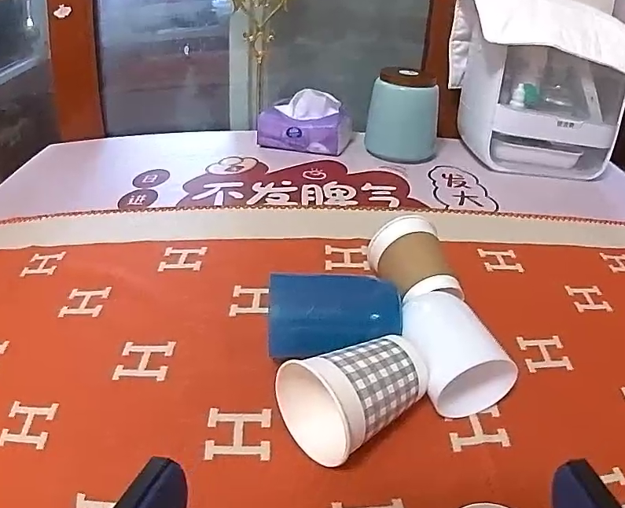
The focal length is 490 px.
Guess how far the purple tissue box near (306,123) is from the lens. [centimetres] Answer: The distance from the camera to the purple tissue box near (306,123) is 74.4 cm.
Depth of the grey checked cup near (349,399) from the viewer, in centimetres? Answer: In camera coordinates, the grey checked cup near (349,399) has a depth of 27.4 cm.
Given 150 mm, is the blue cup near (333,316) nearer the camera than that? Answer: No
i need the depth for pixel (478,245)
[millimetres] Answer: The depth of pixel (478,245) is 540 mm.
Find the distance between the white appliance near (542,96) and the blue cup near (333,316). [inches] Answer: From the white appliance near (542,96) to the blue cup near (333,316) it is 22.0 in.
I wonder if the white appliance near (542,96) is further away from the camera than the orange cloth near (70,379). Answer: Yes
